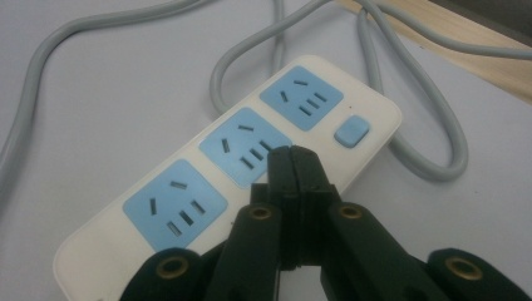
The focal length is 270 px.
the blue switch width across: 0.011 m.
